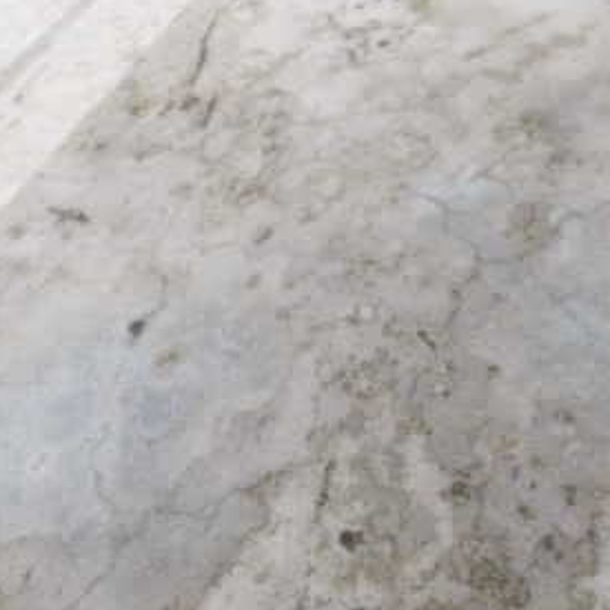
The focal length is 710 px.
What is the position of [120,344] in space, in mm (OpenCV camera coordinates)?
(-512, 93, 2036)

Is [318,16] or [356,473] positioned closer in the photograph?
[356,473]

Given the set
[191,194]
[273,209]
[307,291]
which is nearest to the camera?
[307,291]

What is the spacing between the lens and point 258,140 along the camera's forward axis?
7.67ft

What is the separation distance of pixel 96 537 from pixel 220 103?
4.84 feet

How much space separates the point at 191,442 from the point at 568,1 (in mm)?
1852

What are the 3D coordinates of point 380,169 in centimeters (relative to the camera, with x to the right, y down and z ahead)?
(23, -42, 211)

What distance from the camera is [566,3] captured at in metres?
2.27

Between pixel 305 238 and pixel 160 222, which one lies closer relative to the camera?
pixel 305 238

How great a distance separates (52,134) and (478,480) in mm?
2044

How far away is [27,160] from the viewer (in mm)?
2655

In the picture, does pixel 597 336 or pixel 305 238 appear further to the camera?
pixel 305 238

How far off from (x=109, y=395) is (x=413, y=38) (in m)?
1.55

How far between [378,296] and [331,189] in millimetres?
421

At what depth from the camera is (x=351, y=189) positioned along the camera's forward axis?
6.87ft

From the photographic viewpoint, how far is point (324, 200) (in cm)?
210

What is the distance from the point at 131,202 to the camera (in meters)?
2.35

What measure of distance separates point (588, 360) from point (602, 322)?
0.10m

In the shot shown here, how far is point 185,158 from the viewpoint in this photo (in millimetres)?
2396

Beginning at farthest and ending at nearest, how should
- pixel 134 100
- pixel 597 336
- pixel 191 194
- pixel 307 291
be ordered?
pixel 134 100 > pixel 191 194 > pixel 307 291 > pixel 597 336

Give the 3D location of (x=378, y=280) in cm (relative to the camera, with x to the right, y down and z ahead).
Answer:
(19, -8, 190)

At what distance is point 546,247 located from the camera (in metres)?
1.80

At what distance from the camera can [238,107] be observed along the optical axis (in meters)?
2.47
